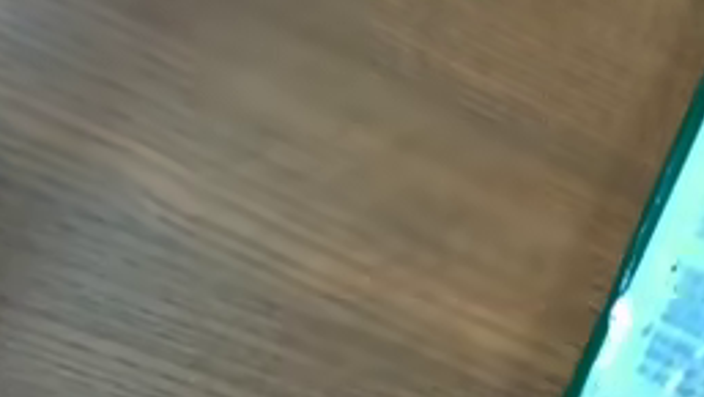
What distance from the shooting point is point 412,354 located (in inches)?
7.55

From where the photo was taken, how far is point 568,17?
20.1cm

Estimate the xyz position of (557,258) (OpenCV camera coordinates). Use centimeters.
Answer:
(4.6, 1.3, 19.3)

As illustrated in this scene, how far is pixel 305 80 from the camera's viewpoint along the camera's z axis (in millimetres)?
200

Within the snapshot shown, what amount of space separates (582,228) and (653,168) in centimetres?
2.2

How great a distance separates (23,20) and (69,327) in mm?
64

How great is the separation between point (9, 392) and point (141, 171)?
5.2cm

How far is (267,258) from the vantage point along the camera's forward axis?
0.20m

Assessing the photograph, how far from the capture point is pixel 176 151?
0.20 m

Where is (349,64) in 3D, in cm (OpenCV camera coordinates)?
(0.1, -2.9, 20.1)

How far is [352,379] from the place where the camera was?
0.19m

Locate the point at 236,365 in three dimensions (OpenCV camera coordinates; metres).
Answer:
(-0.023, 0.035, 0.193)

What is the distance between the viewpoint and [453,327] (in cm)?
19.2

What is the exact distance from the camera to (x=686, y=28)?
0.657ft

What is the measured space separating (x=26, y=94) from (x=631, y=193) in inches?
5.10

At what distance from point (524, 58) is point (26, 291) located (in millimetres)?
115

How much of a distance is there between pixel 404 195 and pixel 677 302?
0.06 m

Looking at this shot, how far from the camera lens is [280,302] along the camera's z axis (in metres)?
0.19
